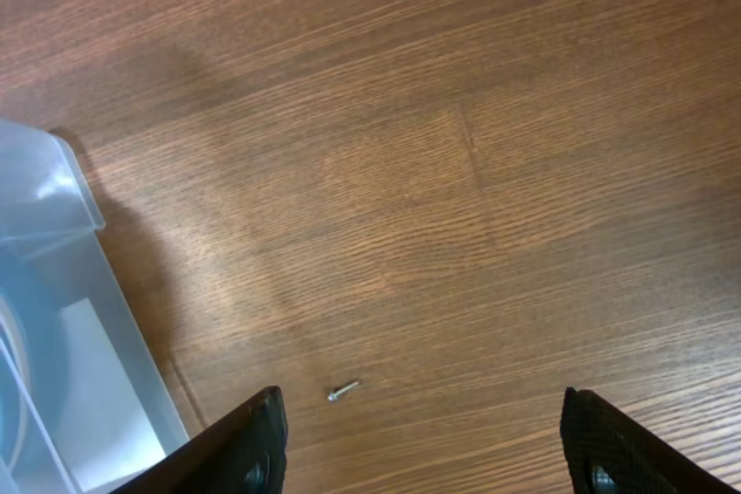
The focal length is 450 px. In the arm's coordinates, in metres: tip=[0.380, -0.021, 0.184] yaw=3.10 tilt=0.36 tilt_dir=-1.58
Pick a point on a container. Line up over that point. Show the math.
Container: pixel (89, 419)
Where the gripper would land: (439, 279)
Gap right in the image ≈ -0.237 m
Gap up in the image ≈ -0.099 m
Image right, in the arm's axes = (cos(yaw), sin(yaw)) = (cos(3.10), sin(3.10)) = (-0.999, 0.042)
Image up, in the arm's axes = (-sin(yaw), cos(yaw)) = (-0.042, -0.999)
Move = gap right · image right + gap up · image up = -0.237 · (-0.999, 0.042) + (-0.099) · (-0.042, -0.999) = (0.241, 0.089) m
Goal = tip + move = (0.380, -0.021) + (0.241, 0.089) = (0.621, 0.068) m
Length of the move = √(0.241² + 0.089²) = 0.257 m
Lined up already (within 0.02 m)? 0.257 ≥ 0.02, so no
